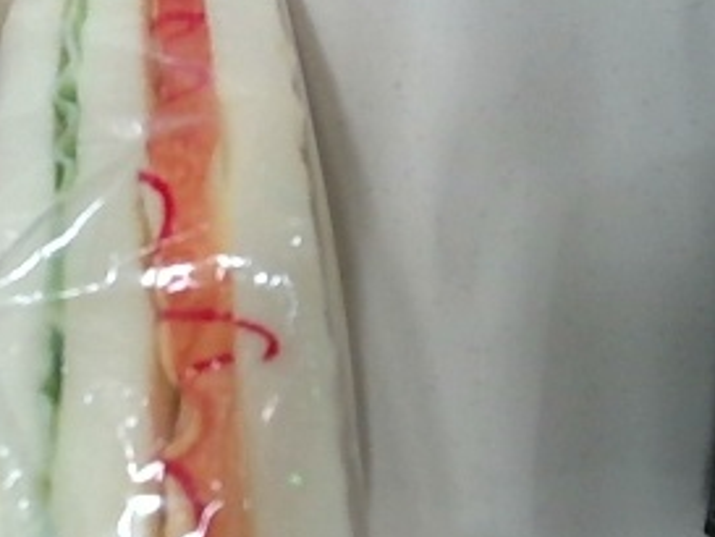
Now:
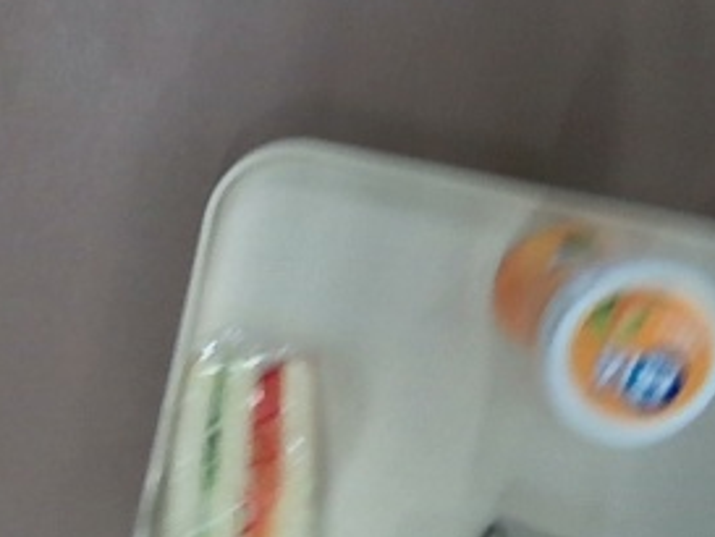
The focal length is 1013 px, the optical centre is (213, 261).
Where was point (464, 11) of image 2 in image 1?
out of view
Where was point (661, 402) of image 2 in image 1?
out of view
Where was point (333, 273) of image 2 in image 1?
out of view
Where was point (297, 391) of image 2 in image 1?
out of view
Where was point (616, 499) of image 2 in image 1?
out of view
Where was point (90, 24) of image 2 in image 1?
out of view
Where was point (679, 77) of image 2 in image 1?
out of view
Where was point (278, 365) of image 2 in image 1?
out of view
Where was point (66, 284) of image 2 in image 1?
out of view
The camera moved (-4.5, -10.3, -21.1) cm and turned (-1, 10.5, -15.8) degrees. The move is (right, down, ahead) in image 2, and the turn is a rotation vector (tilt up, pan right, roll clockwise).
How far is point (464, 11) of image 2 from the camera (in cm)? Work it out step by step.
Match in image 1: out of view, so can't triangulate
Depth by eye ≈ 35.8 cm
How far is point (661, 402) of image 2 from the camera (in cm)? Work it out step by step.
Match in image 1: out of view, so can't triangulate
Depth by eye ≈ 30.1 cm
